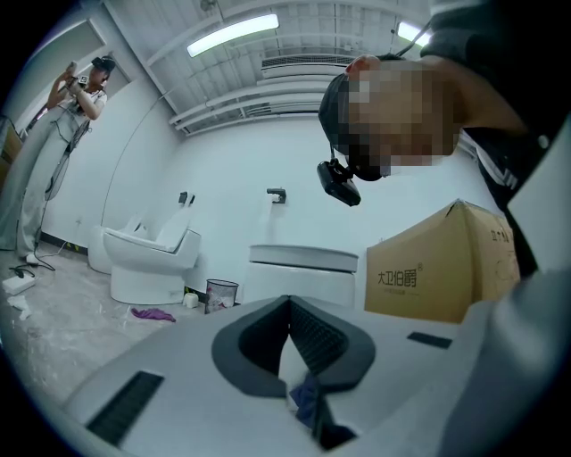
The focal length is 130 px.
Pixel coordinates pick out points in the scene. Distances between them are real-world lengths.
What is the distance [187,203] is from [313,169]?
144.9 centimetres

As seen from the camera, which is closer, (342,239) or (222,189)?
(342,239)

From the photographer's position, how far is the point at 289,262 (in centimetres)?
26.0

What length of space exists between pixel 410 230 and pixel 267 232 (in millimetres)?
997

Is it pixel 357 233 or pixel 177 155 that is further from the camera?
pixel 177 155

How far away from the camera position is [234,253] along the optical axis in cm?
113.5

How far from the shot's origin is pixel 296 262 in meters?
0.26

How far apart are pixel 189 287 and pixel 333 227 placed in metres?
1.41

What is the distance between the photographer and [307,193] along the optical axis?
122.3 centimetres

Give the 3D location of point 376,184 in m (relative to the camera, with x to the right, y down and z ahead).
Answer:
(0.892, -0.454, 1.163)

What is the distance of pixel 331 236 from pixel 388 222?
555 millimetres

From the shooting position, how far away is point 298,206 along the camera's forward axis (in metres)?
1.19

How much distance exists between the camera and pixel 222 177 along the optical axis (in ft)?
4.73

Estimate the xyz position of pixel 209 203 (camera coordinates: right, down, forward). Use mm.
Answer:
(-855, -284, 1346)

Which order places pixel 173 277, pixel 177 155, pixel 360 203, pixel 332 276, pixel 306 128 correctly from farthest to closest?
pixel 177 155
pixel 306 128
pixel 360 203
pixel 173 277
pixel 332 276

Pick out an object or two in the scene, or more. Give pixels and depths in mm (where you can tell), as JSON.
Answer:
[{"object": "person", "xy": [54, 151]}, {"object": "small blue scrap", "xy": [307, 402]}, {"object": "bin", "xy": [220, 293], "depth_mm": 776}]

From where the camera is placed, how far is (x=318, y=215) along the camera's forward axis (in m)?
1.14

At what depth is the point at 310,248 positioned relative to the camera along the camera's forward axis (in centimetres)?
25.9
